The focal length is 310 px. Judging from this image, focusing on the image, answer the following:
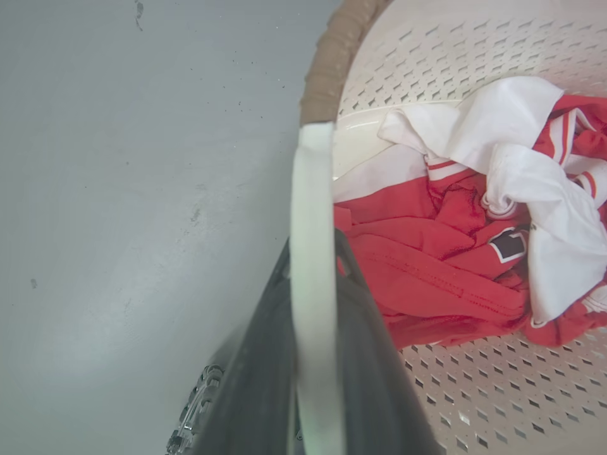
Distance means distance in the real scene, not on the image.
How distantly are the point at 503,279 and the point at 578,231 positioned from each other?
0.060m

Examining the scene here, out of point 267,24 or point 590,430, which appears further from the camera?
point 267,24

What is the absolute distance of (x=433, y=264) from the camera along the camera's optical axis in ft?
0.717

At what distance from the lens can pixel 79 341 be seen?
0.455m

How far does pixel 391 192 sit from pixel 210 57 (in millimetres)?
320

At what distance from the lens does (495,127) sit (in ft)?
0.696

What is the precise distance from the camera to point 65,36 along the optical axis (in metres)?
0.429

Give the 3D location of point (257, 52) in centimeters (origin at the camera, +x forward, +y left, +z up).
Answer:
(42.8, 6.5, 24.5)

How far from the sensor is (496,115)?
209mm

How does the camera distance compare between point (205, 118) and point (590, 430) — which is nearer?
point (590, 430)

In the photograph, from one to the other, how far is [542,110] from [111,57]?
524 mm

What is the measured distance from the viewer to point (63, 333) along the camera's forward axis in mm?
453

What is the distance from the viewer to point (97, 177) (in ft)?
1.503

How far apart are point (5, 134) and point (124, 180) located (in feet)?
0.605

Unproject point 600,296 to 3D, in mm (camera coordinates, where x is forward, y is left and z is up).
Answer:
(208, -218, -52)

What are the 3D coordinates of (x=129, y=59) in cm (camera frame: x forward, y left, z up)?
(43.7, 24.6, 23.8)

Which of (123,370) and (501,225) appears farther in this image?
(123,370)

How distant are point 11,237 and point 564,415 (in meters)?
0.680

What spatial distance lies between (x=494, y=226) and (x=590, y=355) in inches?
5.06

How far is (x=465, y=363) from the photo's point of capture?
22.8cm

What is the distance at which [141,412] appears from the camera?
0.449 meters
